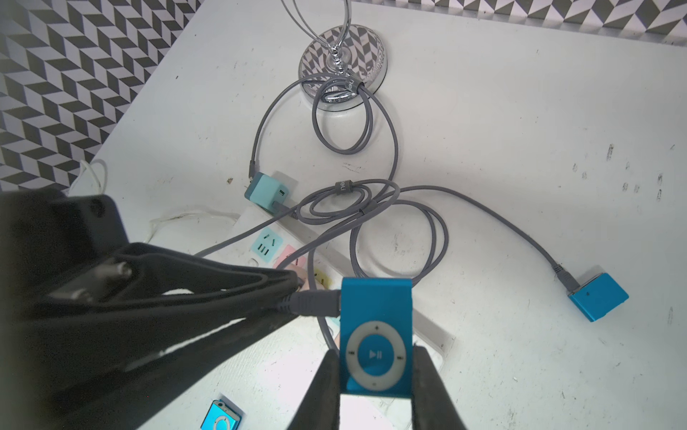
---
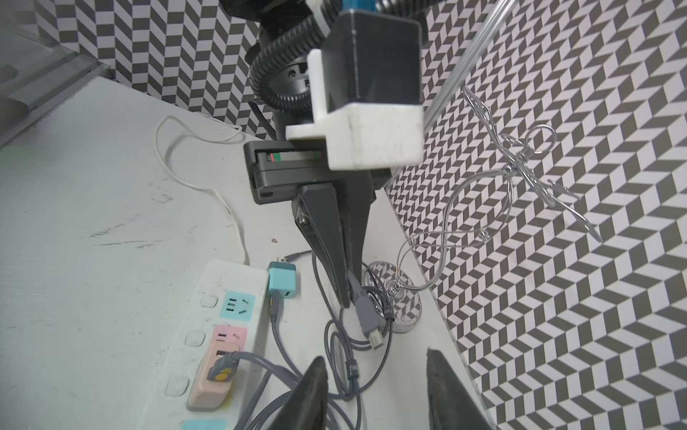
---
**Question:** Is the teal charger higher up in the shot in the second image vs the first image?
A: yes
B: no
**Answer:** B

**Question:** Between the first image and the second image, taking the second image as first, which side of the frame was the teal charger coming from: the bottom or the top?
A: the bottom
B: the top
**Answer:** A

